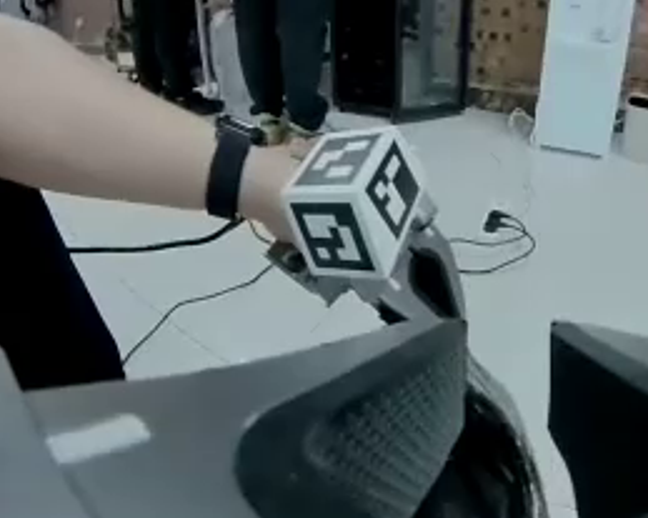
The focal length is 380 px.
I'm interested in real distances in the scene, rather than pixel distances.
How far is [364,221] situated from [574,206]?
100.5 centimetres

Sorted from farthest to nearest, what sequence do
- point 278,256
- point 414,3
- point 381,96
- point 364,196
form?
point 381,96 → point 414,3 → point 278,256 → point 364,196

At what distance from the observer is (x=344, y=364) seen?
9.8 cm

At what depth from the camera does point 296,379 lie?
0.094m

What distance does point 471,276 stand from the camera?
32.78 inches

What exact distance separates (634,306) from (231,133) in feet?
2.663

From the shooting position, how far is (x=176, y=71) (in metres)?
1.789

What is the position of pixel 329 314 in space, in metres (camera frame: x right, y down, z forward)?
(0.008, 0.111, 0.832)

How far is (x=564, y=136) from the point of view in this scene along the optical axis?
118.3cm

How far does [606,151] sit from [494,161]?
466mm

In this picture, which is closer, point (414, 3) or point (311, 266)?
point (311, 266)

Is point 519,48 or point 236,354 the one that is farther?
point 519,48

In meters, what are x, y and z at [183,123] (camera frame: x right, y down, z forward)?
(-0.113, -0.095, 0.300)

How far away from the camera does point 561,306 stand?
27.65 inches

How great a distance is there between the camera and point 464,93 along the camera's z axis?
1.665 m

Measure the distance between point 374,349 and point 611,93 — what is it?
1421 mm

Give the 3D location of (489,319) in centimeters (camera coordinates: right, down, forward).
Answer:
(31.4, 13.4, 73.2)

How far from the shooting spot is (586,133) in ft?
3.674

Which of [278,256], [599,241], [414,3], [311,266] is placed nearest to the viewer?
[311,266]

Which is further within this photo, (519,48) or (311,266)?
(519,48)

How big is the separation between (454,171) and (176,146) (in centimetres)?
110.3

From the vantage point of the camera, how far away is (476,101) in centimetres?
171.6

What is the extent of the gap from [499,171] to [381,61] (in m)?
0.805
